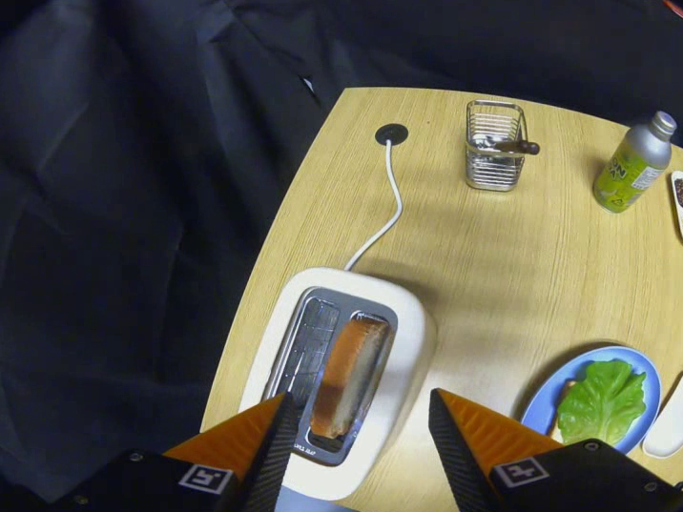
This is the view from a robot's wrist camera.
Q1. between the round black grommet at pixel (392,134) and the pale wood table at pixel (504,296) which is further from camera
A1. round black grommet

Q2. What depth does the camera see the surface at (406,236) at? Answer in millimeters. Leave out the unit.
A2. 407

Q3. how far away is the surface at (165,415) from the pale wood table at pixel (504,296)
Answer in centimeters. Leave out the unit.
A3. 80.3

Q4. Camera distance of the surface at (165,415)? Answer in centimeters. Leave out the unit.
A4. 59.9

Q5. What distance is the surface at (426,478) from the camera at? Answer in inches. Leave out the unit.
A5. 10.7

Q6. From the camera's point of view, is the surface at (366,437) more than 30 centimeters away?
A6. nope

